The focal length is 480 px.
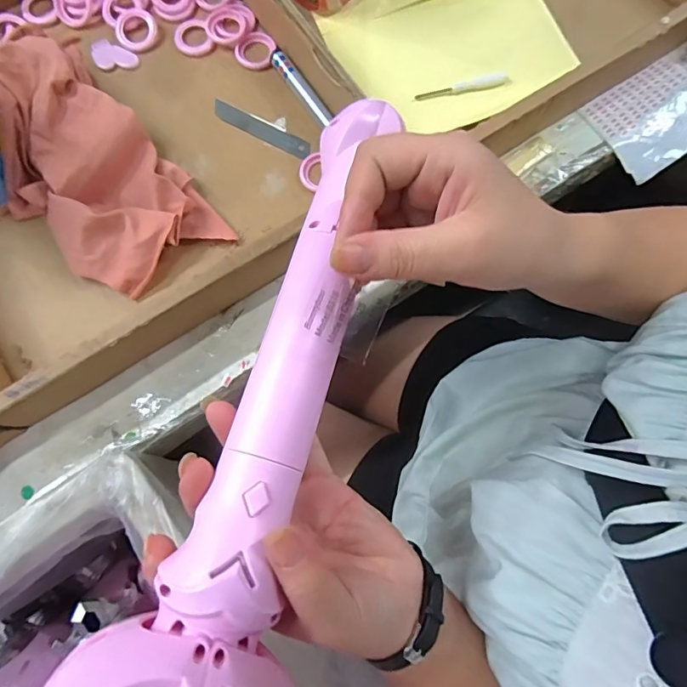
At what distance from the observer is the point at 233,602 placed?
17.6 centimetres

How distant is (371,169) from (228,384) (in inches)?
8.97

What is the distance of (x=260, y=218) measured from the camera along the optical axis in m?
0.406

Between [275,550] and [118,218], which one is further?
[118,218]

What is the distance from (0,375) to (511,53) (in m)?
0.508

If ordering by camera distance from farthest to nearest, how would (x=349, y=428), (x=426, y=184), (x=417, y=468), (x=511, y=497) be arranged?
(x=349, y=428) → (x=417, y=468) → (x=511, y=497) → (x=426, y=184)

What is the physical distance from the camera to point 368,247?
0.197 m

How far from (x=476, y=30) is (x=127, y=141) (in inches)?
12.92

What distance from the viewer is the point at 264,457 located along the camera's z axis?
200mm

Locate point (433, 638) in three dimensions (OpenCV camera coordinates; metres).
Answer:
(0.044, 0.144, 0.235)

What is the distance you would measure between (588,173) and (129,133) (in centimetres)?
39.7

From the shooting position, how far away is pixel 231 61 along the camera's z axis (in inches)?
17.26

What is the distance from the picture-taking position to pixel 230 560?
18.1cm

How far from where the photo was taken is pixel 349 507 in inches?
9.72

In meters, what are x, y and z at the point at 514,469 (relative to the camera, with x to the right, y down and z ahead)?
(0.106, 0.078, 0.300)

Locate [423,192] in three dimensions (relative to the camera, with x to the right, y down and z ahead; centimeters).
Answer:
(3.5, -6.5, 20.8)

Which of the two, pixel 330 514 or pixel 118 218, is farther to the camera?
pixel 118 218

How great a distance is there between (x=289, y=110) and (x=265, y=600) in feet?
1.277

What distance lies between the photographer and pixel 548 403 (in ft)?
1.180

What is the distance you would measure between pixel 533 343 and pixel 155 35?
447 mm

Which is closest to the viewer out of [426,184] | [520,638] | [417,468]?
[426,184]

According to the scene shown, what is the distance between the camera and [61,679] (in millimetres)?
165

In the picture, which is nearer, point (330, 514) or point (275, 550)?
point (275, 550)
